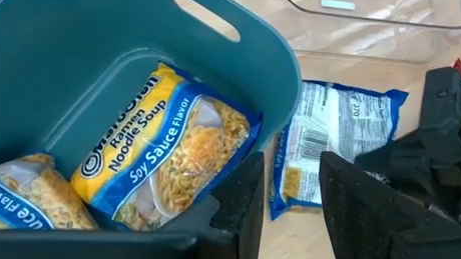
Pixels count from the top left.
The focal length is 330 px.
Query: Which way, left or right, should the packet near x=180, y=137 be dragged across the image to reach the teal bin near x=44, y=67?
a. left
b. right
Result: a.
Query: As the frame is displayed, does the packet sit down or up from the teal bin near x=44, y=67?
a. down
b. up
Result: a.
